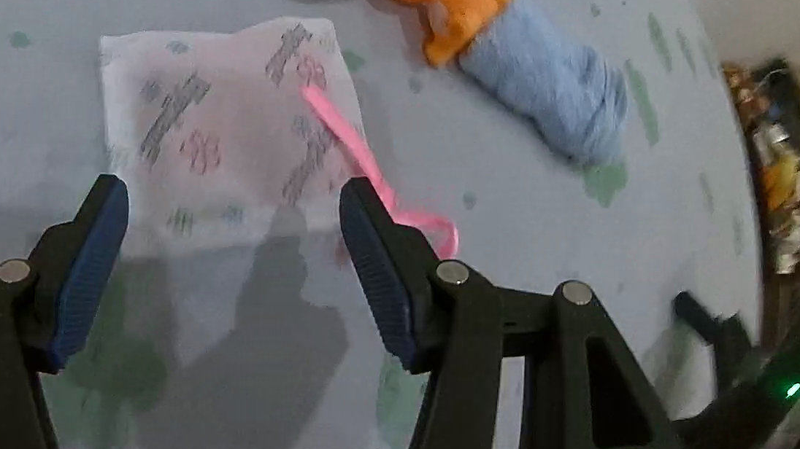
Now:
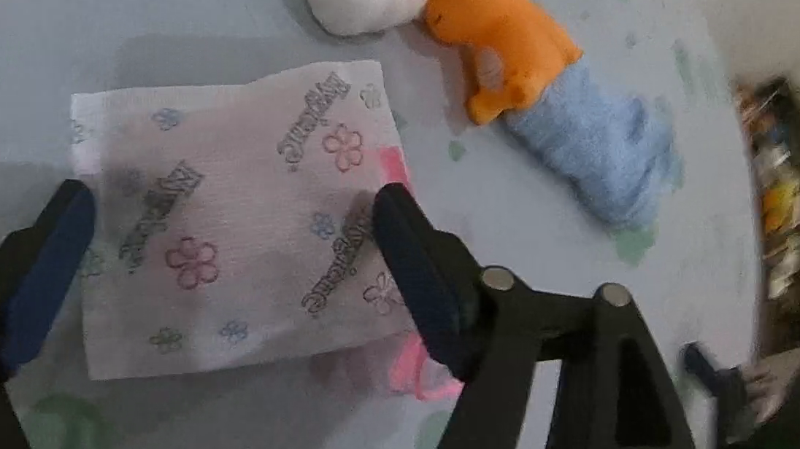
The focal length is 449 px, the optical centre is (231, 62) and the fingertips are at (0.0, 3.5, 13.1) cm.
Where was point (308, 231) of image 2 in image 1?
[289, 130]
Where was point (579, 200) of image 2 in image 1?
[540, 137]
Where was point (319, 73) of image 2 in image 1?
[291, 23]
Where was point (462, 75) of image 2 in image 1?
[419, 27]
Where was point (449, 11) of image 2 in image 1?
out of view
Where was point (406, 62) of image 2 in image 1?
[368, 16]
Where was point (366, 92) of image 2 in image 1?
[323, 39]
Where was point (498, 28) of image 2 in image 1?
out of view
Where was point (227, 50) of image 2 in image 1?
[224, 7]
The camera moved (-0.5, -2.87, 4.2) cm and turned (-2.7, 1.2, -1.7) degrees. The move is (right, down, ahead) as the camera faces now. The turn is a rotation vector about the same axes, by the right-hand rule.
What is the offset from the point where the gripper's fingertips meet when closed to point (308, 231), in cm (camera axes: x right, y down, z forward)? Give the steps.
In image 1: (289, 130)
Lens distortion: too large to triangulate
Depth: about 11.3 cm
Right of the camera: about 2.1 cm
Down from the camera: about 4.5 cm
Offset = (right, down, depth) - fingertips = (2.1, 4.5, 11.3) - (0.0, 3.5, 13.1) = (2.1, 1.0, -1.8) cm
Would closing now pinch that exact spot? maybe
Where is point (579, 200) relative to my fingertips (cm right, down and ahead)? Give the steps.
In image 1: (540, 137)
Lens distortion: too large to triangulate
Depth: about 15.2 cm
Right of the camera: about 16.0 cm
Down from the camera: about 6.3 cm
Offset = (right, down, depth) - fingertips = (16.0, 6.3, 15.2) - (0.0, 3.5, 13.1) = (16.0, 2.8, 2.1) cm
Would closing now pinch that exact spot? no
